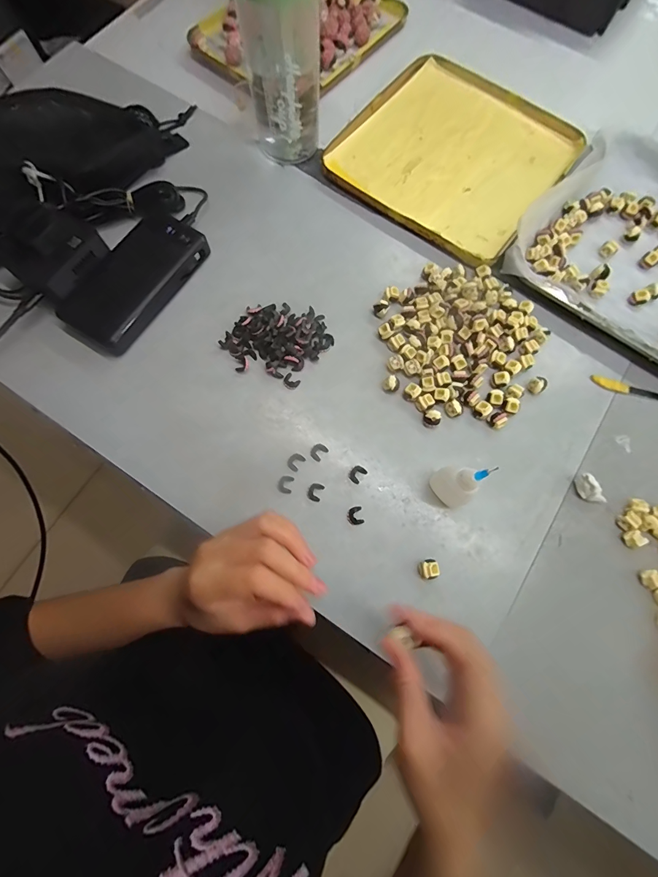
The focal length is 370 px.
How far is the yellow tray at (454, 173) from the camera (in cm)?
44.8
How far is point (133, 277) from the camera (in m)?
0.376
